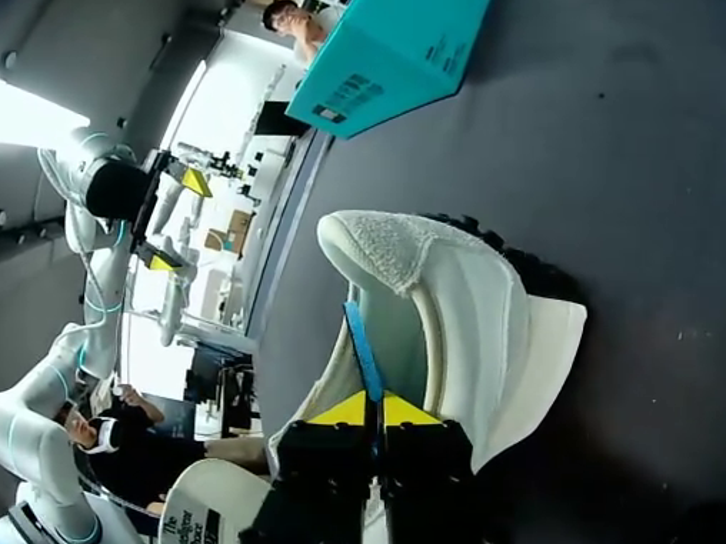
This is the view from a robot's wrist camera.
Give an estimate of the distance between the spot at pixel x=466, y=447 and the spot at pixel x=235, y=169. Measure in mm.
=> Approximately 1685 mm.
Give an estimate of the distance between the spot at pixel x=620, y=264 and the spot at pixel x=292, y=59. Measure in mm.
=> Approximately 5094 mm.
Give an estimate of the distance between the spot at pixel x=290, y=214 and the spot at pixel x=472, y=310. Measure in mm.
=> Approximately 1106 mm.
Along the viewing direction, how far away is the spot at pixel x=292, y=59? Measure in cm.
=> Approximately 374.6 cm.
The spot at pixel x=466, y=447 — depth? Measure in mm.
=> Approximately 69 mm.
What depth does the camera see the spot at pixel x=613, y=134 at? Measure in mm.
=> Approximately 112 mm.
